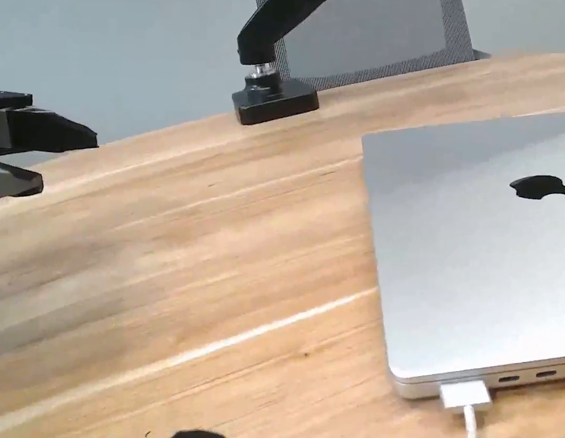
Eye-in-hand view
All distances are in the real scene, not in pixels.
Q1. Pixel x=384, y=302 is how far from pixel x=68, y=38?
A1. roughly 176.3 centimeters

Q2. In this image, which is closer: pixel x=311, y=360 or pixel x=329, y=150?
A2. pixel x=311, y=360

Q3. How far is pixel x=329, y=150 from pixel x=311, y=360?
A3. roughly 30.2 centimeters

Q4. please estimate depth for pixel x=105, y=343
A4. roughly 27.7 centimeters

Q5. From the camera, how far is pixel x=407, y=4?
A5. roughly 113.8 centimeters

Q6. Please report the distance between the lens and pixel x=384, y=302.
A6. roughly 22.7 centimeters

